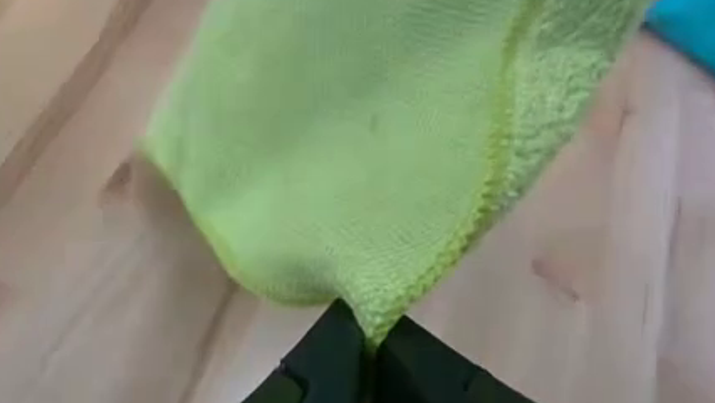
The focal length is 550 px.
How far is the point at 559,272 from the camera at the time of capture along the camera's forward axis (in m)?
0.318

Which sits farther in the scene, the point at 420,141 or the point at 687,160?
the point at 687,160

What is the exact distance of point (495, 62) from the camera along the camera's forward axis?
3.99 inches

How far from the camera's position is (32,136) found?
241 millimetres

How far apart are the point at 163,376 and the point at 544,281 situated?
20.9cm

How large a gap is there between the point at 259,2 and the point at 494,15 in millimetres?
78

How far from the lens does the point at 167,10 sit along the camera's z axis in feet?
0.963

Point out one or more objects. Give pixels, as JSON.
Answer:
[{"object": "lime green towel", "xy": [390, 106]}]

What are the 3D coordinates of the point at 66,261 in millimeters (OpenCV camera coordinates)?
(-127, 26, 225)

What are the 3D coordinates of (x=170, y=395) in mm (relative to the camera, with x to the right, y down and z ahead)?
(-79, 82, 219)

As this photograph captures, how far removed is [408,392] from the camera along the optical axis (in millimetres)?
72

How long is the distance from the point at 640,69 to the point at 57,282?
0.410 meters

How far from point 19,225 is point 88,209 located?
2.9 centimetres

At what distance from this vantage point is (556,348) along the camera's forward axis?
29.7 centimetres

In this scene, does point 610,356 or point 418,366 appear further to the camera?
point 610,356

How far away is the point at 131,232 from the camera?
9.44 inches

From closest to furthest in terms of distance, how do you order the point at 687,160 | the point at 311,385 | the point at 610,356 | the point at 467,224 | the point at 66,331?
1. the point at 311,385
2. the point at 467,224
3. the point at 66,331
4. the point at 610,356
5. the point at 687,160

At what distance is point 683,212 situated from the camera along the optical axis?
1.230 feet
